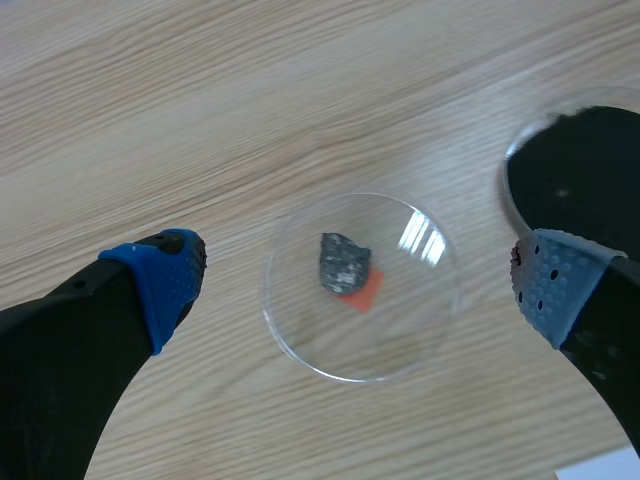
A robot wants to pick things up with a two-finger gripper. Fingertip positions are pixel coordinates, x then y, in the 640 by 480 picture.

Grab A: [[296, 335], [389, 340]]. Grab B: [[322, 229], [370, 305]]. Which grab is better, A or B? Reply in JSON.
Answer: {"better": "B", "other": "misses"}

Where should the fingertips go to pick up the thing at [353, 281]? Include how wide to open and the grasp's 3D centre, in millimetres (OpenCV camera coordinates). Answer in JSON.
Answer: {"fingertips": [[300, 263], [392, 276]], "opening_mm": 45, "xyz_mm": [10, 11, 189]}

